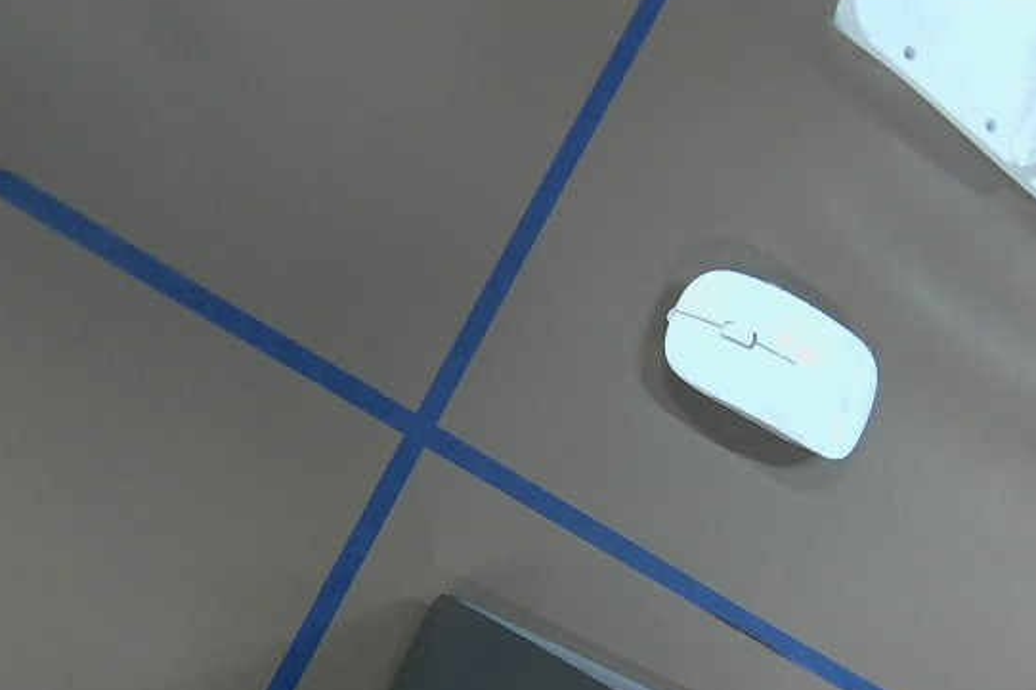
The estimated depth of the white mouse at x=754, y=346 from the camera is 38.5 centimeters.
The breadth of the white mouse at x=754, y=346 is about 5.8 centimeters.
